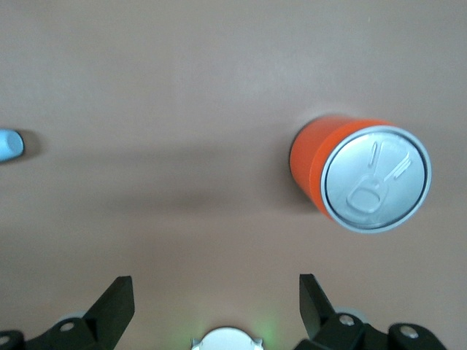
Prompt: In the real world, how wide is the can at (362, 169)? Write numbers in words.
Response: Sixteen centimetres.

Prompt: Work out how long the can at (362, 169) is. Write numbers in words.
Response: Twenty-five centimetres.

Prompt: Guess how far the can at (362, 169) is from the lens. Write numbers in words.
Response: Forty-two centimetres.

